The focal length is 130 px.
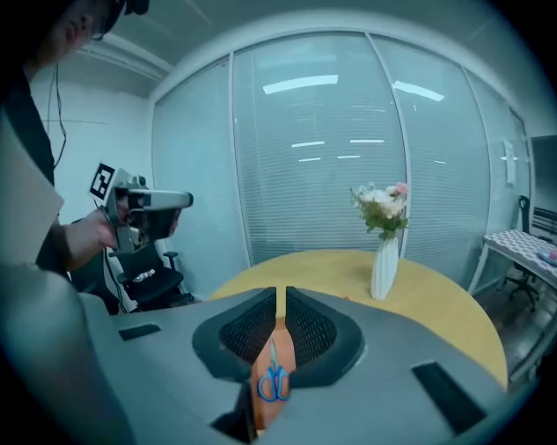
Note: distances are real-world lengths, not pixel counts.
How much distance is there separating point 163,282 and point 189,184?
3.133 ft

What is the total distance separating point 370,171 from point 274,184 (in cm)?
58.6

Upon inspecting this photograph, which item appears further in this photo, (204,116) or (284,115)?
(204,116)

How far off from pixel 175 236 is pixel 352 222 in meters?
1.602

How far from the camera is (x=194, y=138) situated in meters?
0.884

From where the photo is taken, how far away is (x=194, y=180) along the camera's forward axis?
38.43 inches

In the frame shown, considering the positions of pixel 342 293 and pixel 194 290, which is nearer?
pixel 342 293

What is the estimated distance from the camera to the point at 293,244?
87.6cm

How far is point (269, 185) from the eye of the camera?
2.715 feet

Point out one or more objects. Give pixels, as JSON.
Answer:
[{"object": "scissors", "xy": [274, 378]}]

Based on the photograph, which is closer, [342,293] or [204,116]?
[342,293]

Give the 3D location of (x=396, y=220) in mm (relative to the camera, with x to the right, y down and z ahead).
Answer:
(298, -6, 271)

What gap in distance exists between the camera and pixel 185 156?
0.945 metres

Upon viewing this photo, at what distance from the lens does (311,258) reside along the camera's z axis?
699 millimetres

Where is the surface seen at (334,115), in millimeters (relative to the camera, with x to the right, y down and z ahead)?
(328, -627, 620)

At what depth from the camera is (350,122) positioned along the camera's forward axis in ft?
1.991

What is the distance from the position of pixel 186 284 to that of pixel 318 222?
1.662 m

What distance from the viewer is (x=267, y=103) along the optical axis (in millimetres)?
694
